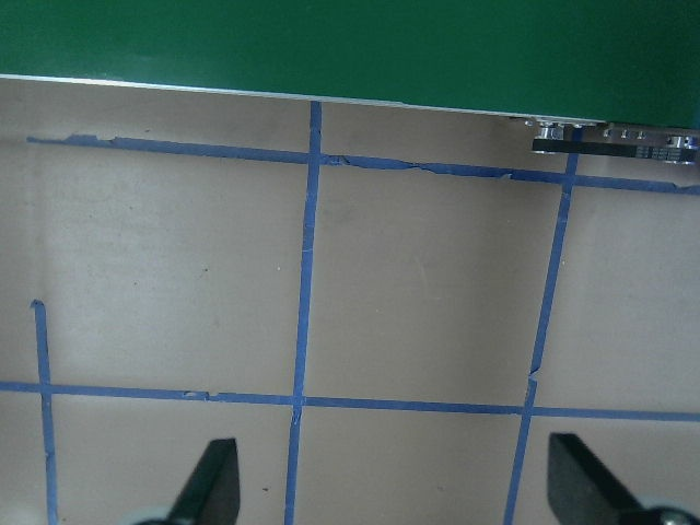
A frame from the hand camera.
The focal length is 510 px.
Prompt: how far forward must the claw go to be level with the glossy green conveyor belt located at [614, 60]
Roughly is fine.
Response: 24 centimetres ahead.

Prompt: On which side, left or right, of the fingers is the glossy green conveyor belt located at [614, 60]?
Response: From what I can see, right.

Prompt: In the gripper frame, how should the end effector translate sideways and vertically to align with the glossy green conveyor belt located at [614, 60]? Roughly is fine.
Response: Move the gripper 18 centimetres right and 19 centimetres up.

